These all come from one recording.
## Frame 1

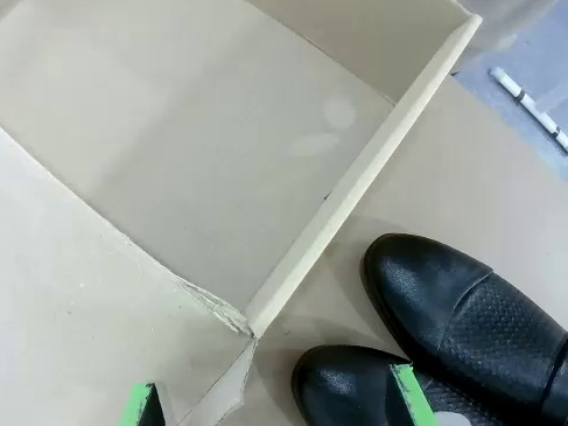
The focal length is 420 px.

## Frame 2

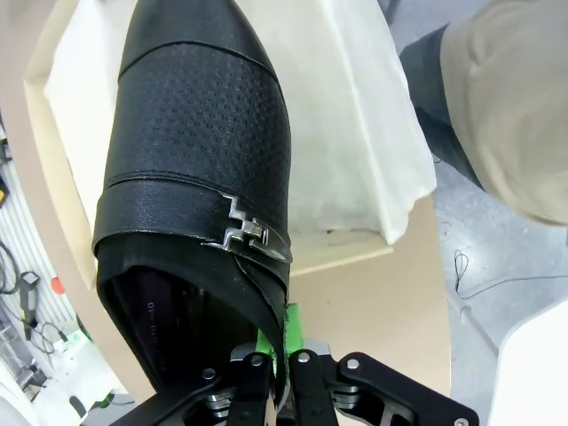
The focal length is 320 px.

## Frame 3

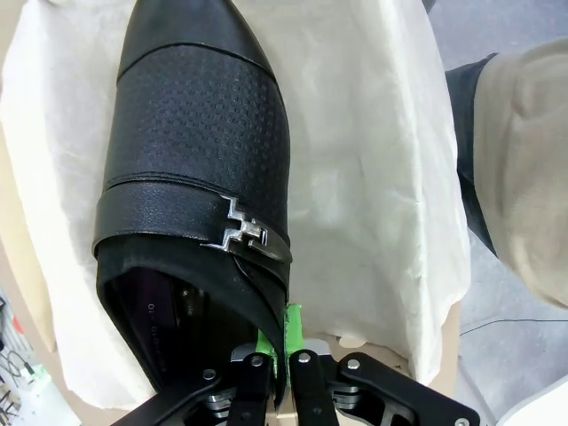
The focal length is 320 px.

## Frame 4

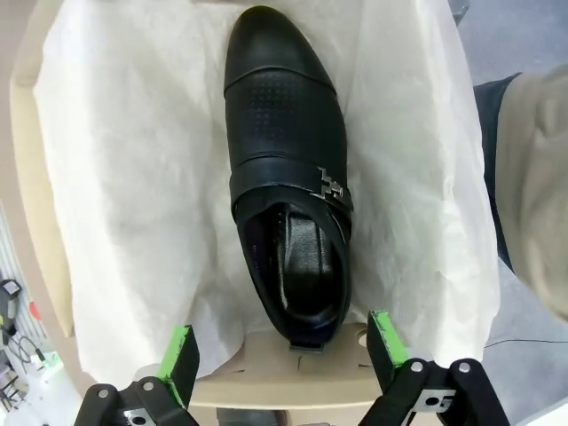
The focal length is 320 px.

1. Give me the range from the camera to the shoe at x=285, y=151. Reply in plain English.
197 millimetres from the camera.
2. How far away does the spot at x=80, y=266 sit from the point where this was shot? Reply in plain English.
Looks like 297 millimetres.
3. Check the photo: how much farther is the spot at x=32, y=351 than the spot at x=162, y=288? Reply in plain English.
It's 355 millimetres farther away.
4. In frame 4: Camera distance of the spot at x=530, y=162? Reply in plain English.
Its depth is about 280 millimetres.
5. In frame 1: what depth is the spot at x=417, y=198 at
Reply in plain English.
305 millimetres or so.
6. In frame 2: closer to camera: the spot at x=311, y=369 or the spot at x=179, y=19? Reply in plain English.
I'd say the spot at x=311, y=369.
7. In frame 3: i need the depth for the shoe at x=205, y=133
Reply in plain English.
114 millimetres, roughly.
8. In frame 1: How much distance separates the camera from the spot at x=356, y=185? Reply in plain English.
That's 165 millimetres.
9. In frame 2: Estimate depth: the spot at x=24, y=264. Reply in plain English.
Somewhere near 638 millimetres.
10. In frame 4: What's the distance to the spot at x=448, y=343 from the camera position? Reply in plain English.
176 millimetres from the camera.
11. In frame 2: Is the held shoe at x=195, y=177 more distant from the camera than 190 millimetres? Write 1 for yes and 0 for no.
0
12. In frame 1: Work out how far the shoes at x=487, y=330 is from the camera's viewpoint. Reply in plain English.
About 231 millimetres from the camera.
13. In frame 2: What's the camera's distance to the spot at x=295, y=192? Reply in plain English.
373 millimetres.
